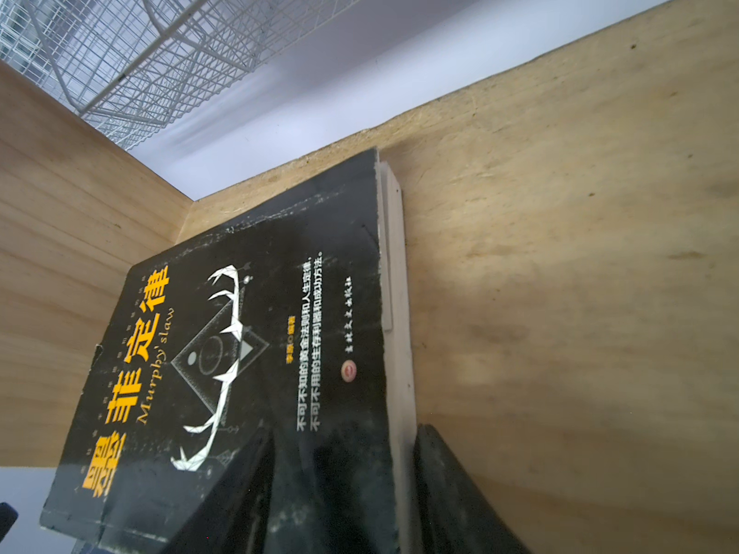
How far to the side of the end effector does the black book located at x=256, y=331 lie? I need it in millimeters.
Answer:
Should be 34mm to the left.
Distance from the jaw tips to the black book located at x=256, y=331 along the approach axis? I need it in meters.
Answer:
Around 0.043m to go.
